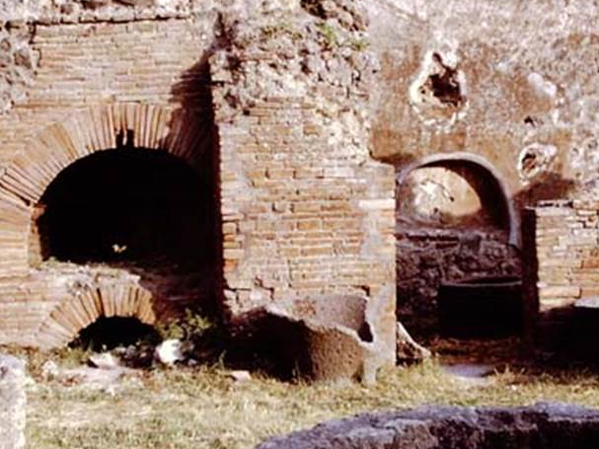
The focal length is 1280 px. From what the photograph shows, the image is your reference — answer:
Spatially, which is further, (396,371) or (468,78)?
(468,78)

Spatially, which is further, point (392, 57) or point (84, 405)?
point (392, 57)

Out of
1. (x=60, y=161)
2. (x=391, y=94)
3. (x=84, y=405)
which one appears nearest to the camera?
(x=84, y=405)

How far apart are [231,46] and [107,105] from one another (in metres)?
1.12

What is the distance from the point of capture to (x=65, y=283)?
33.8 feet

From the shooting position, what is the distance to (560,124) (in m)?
15.6

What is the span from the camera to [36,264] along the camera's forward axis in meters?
10.8

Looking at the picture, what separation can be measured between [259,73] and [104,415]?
10.4ft

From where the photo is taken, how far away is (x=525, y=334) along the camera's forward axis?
11.6 m

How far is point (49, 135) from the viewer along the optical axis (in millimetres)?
10315

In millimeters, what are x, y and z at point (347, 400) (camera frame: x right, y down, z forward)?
(328, 1191, 8700)

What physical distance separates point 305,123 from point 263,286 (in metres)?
1.34

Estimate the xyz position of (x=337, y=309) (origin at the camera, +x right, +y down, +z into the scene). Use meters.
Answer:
(0.30, 0.66, 10.04)

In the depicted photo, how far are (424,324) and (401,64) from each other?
139 inches

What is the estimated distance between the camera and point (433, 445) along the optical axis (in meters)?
5.42

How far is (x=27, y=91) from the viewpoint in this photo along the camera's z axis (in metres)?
10.3

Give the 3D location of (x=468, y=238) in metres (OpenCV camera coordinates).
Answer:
(1.92, 0.16, 14.60)

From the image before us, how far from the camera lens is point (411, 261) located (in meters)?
14.3

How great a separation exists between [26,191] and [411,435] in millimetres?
5691

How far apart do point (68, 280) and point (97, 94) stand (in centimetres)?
153

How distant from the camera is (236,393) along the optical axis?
29.5ft

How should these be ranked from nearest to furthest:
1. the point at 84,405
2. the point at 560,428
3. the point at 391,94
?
the point at 560,428
the point at 84,405
the point at 391,94

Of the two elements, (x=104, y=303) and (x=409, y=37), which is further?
(x=409, y=37)
